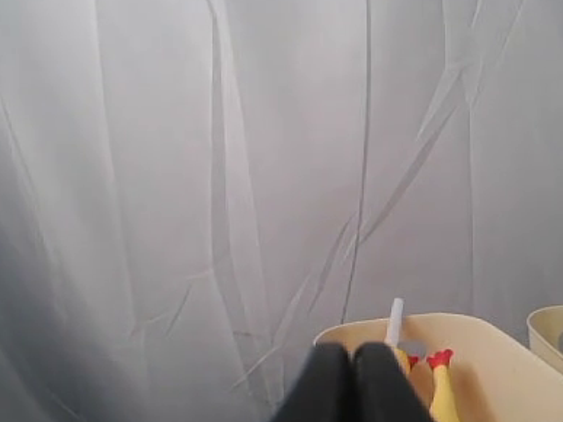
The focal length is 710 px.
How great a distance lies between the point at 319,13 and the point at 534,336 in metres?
0.399

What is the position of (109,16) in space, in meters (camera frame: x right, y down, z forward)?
(-0.176, -0.201, 0.761)

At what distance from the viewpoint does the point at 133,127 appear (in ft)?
2.591

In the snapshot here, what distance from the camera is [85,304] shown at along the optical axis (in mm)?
838

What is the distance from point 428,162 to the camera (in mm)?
814

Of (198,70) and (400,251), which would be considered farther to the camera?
(400,251)

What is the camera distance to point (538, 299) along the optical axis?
2.839 feet

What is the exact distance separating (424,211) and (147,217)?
31.5 cm

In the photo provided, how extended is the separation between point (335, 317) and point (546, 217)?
28.1cm

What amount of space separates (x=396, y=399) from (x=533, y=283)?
82.2 cm

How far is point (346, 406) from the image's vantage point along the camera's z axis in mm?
95

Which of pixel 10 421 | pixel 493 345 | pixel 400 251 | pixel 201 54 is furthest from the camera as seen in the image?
pixel 10 421

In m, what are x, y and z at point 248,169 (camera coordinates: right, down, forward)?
(-0.037, -0.046, 0.804)

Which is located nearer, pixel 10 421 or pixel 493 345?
pixel 493 345

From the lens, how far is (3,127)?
789mm

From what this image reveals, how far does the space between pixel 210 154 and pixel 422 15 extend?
279 mm

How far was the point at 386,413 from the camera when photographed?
0.297 ft

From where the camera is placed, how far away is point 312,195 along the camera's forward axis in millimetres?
815

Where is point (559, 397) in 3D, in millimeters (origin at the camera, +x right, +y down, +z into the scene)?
(218, 147, 550)

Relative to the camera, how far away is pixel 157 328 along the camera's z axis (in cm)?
85.0

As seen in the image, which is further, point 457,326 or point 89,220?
point 89,220

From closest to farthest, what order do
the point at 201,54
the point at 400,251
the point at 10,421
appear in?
the point at 201,54, the point at 400,251, the point at 10,421

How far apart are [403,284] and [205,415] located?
0.285m
